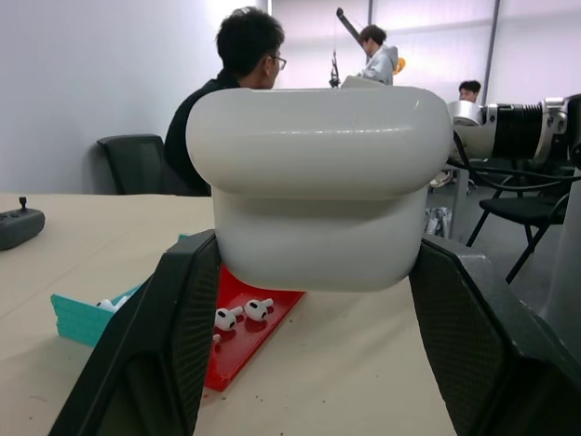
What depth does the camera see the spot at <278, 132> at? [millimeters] 75 millimeters
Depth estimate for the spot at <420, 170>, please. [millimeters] 74 millimeters
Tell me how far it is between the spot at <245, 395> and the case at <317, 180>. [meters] 0.187 meters
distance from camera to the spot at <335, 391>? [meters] 0.223 meters
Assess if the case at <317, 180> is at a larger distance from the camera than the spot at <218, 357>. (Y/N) N
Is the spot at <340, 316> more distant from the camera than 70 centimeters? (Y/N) N
